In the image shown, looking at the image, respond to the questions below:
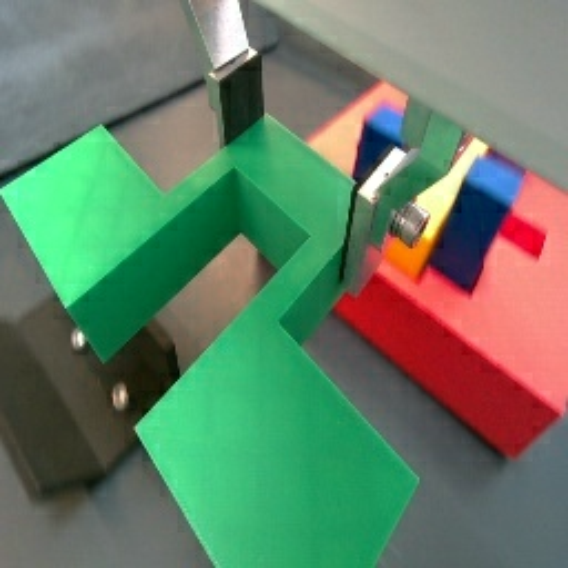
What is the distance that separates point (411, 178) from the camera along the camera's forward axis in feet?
0.346

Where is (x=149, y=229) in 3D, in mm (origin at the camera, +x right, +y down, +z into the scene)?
(-50, -16, 134)

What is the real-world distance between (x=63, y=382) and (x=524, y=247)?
0.367 meters

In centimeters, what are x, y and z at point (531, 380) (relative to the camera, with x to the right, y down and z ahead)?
(15.0, 4.3, 20.2)

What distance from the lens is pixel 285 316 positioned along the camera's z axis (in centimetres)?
11.7

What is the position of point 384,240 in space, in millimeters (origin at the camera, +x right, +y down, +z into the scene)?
(37, -11, 120)

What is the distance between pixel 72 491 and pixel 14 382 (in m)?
0.060

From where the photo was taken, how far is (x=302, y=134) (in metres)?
0.429

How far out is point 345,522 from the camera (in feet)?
0.291

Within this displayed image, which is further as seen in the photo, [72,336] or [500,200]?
[72,336]

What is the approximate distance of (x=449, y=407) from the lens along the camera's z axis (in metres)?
0.249

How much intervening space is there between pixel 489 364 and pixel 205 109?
380mm

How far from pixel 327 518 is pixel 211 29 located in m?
0.134

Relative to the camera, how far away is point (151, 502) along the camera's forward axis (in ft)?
0.667

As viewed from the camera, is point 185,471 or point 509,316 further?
point 509,316

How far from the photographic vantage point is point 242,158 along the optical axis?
15.0cm

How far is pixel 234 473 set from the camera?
93mm

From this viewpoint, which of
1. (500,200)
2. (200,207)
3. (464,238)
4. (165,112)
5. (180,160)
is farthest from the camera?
(165,112)

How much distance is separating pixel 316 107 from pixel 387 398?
0.324m

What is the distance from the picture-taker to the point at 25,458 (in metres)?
0.175

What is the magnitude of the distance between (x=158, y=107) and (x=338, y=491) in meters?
0.434

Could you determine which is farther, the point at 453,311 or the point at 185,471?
the point at 453,311

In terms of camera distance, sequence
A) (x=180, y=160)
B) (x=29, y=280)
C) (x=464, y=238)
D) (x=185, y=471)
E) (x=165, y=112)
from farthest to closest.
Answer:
(x=165, y=112), (x=180, y=160), (x=29, y=280), (x=464, y=238), (x=185, y=471)
